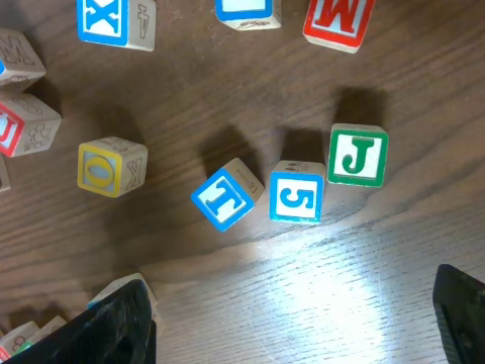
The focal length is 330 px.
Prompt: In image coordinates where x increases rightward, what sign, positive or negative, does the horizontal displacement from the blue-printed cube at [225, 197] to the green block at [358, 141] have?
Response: Positive

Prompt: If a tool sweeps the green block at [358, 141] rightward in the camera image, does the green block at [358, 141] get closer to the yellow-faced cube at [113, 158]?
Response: No

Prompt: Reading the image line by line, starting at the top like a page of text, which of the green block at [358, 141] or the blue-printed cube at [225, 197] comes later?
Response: The blue-printed cube

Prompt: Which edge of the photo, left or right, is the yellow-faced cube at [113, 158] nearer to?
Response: Left

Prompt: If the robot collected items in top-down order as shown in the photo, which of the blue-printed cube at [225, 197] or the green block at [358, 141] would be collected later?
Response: The blue-printed cube

